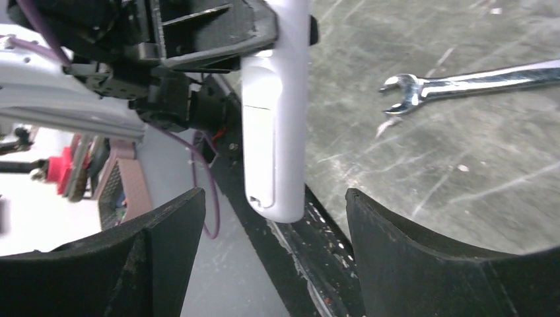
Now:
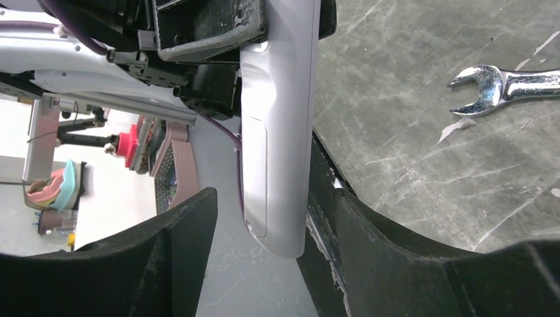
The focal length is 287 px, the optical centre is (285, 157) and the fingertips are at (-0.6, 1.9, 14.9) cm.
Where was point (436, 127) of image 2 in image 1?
[373, 125]
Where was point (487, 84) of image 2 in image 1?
[408, 88]
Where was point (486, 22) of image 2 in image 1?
[402, 40]
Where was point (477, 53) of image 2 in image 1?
[398, 64]
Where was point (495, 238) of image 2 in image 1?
[424, 210]
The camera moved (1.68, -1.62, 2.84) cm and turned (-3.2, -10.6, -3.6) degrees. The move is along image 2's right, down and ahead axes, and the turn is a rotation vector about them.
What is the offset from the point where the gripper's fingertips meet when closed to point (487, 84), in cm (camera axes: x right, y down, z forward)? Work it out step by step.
Match in image 1: (408, 88)
Lens distortion: small, but the shift is too small to rely on once the turn is undone
Estimated depth ≈ 22.8 cm
Right of the camera ≈ 16.3 cm
Down from the camera ≈ -5.9 cm
From the fingertips = (right, down, depth) − fingertips = (16.3, -5.9, 22.8) − (-0.6, 1.9, 14.9) = (16.9, -7.8, 7.9) cm
Is that point where the fingertips would close? no
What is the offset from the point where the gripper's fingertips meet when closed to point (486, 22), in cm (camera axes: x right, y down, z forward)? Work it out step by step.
Match in image 1: (402, 40)
Lens distortion: small
With the camera's turn undone = (402, 40) rotated by (3.2, 10.6, 3.6) degrees = (483, 18)
Shift in y = 18 − 22 = -4 px, too small to triangulate
Estimated depth ≈ 24.2 cm
Right of the camera ≈ 17.2 cm
Down from the camera ≈ -11.5 cm
From the fingertips = (right, down, depth) − fingertips = (17.2, -11.5, 24.2) − (-0.6, 1.9, 14.9) = (17.8, -13.4, 9.3) cm
Is that point where the fingertips would close? no
